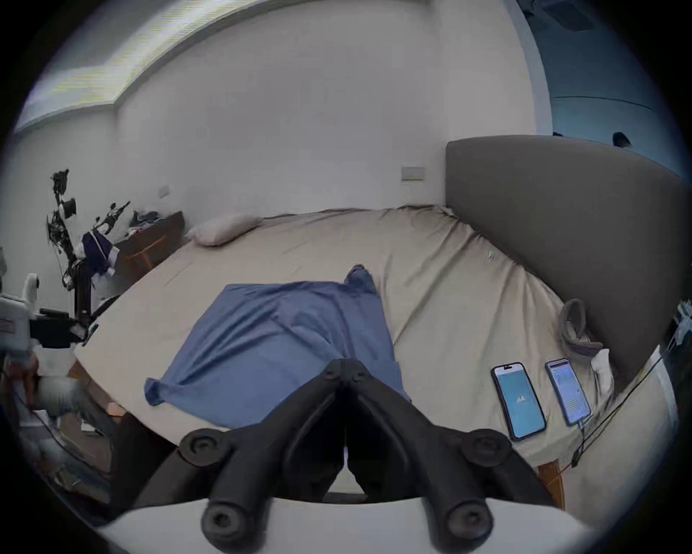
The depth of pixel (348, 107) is 41.7 inches.
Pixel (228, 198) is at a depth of 55.8 inches.
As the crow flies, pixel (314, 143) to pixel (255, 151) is 17.4 inches.
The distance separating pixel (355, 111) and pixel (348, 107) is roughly 2.1 inches.
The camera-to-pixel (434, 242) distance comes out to 32.9 inches.
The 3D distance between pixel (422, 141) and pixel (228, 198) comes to 60.5 inches.
